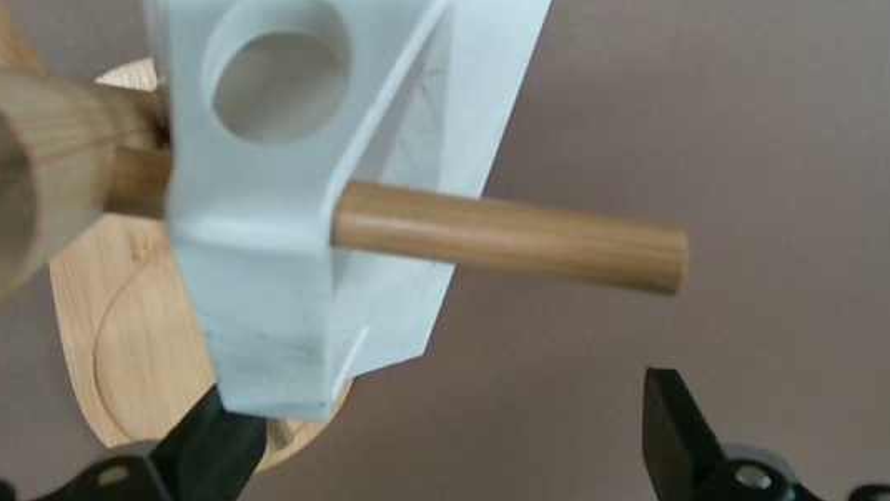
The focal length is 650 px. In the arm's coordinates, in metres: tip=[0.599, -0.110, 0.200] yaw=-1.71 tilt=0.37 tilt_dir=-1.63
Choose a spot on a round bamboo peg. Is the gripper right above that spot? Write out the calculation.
Round bamboo peg: at (506, 237)
Spot straight below the gripper: (343, 259)
Gap right in the image ≈ -0.013 m (as if seen from straight overhead; perspective puts the point's pixel right of the landing spot)
Gap up in the image ≈ 0.057 m
Image right, in the arm's axes = (cos(yaw), sin(yaw)) = (cos(-1.71), sin(-1.71)) = (-0.139, -0.990)
Image up, in the arm's axes = (-sin(yaw), cos(yaw)) = (0.990, -0.139)
Move = gap right × image right + gap up × image up = -0.013 × (-0.139, -0.990) + 0.057 × (0.990, -0.139) = (0.058, 0.005) m
Goal = tip + move = (0.599, -0.110) + (0.058, 0.005) = (0.657, -0.105) m
Length of the move = √(0.058² + 0.005²) = 0.058 m
Lined up (within 0.02 m)? 0.058 ≥ 0.02, so no
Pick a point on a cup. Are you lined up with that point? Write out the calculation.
Cup: at (316, 183)
Spot straight below the gripper: (343, 259)
Gap right in the image ≈ -0.037 m
Gap up in the image ≈ 0.065 m
Image right, in the arm's axes = (cos(yaw), sin(yaw)) = (cos(-1.71), sin(-1.71)) = (-0.139, -0.990)
Image up, in the arm's axes = (-sin(yaw), cos(yaw)) = (0.990, -0.139)
Move = gap right × image right + gap up × image up = -0.037 × (-0.139, -0.990) + 0.065 × (0.990, -0.139) = (0.069, 0.028) m
Goal = tip + move = (0.599, -0.110) + (0.069, 0.028) = (0.668, -0.082) m
Length of the move = √(0.069² + 0.028²) = 0.074 m
Lined up (within 0.02 m)? 0.074 ≥ 0.02, so no
